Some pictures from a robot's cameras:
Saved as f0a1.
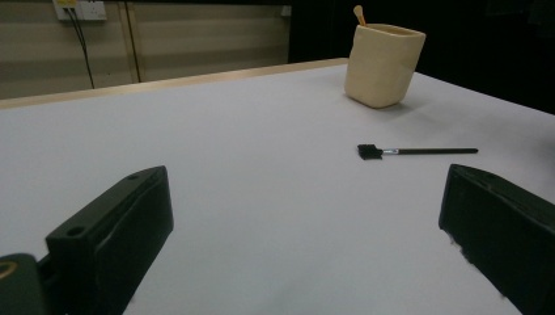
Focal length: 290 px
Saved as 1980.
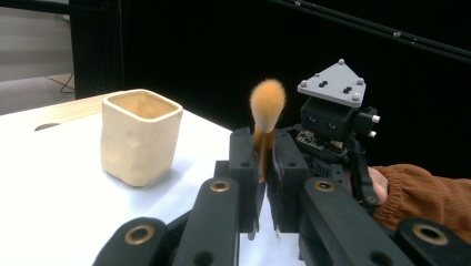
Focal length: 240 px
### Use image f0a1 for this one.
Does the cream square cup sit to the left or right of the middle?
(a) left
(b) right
b

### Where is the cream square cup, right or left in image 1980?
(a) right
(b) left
b

